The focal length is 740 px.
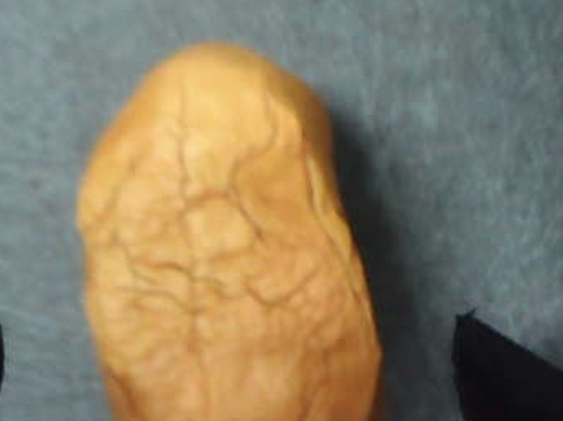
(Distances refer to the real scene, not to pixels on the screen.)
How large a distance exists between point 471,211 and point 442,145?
1.6 centimetres

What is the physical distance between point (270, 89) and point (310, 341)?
4.3 cm

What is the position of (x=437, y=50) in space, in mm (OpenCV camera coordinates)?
(35, -37, 170)

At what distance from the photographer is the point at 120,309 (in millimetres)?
122

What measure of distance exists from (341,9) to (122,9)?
5.2cm

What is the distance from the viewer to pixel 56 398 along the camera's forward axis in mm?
161

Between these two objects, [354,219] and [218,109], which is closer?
[218,109]

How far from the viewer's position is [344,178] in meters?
0.166

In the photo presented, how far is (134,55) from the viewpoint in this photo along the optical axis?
171mm

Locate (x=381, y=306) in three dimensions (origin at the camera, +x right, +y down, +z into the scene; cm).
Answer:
(2.1, 2.1, 16.3)

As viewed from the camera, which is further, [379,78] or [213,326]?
[379,78]

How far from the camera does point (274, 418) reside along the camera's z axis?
115mm

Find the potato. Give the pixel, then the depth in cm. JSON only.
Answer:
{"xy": [223, 300], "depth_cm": 11.9}

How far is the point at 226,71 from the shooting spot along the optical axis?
0.423 ft

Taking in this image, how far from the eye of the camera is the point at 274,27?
0.171 meters

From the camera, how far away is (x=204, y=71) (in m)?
0.129

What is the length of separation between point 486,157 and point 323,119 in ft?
0.155
